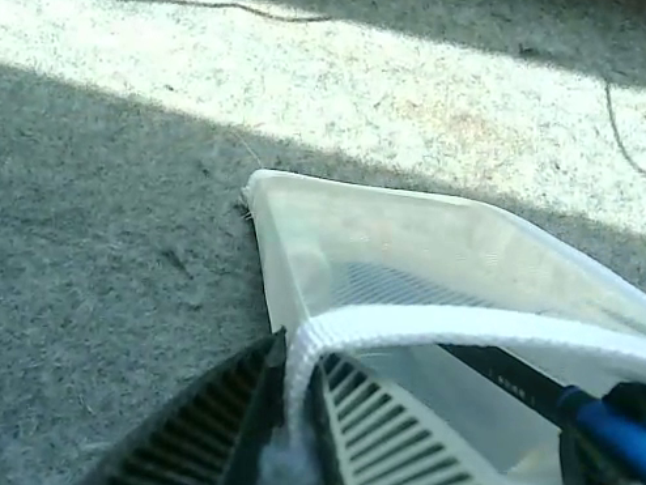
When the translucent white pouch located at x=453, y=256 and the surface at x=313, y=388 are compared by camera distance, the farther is the translucent white pouch located at x=453, y=256.
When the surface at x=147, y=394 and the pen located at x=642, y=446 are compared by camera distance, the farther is the surface at x=147, y=394.
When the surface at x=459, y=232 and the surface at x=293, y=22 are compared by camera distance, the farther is the surface at x=293, y=22.
